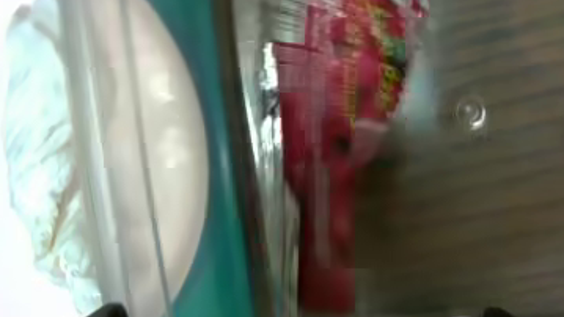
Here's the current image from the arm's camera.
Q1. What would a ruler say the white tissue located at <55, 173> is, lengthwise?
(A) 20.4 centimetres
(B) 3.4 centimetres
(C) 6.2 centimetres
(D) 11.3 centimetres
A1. D

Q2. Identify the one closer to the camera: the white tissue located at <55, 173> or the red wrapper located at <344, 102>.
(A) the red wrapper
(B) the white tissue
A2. A

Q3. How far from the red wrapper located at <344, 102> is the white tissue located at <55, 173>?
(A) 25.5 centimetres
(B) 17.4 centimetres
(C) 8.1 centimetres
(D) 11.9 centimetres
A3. D

